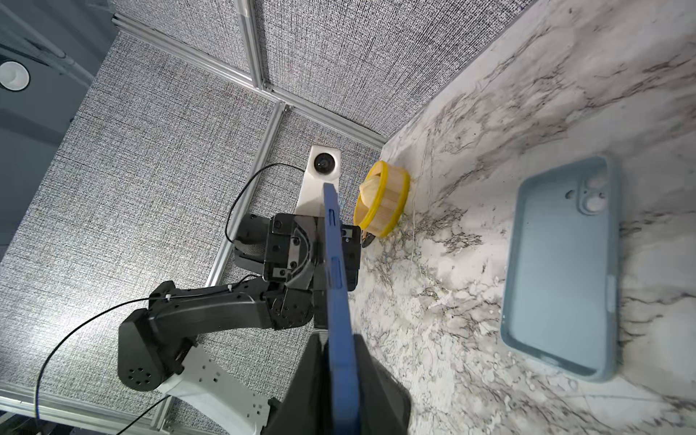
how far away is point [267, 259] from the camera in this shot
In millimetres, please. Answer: approximately 248 mm
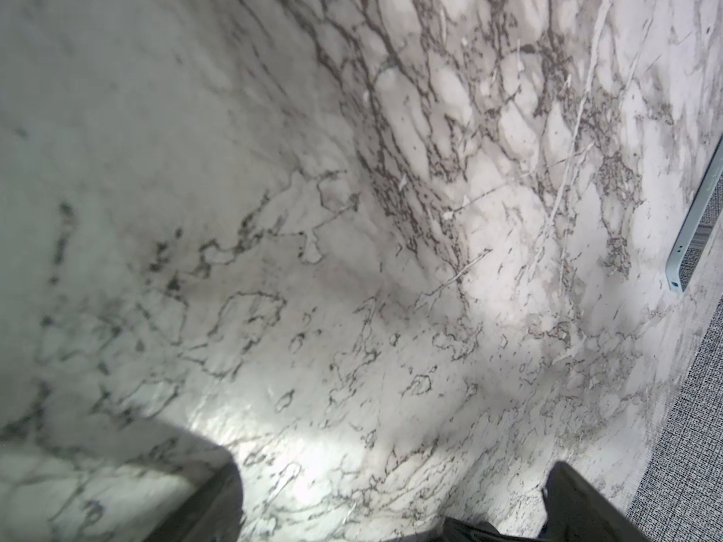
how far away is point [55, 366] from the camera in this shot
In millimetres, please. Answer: approximately 70 mm
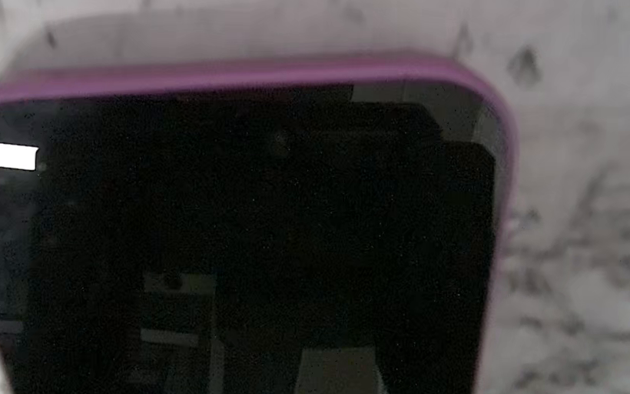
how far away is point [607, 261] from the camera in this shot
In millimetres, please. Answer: approximately 86 mm
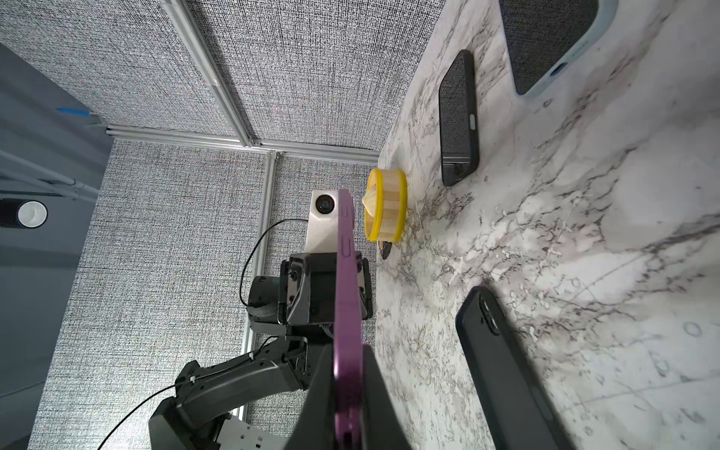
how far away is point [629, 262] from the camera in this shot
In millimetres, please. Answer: approximately 136 mm
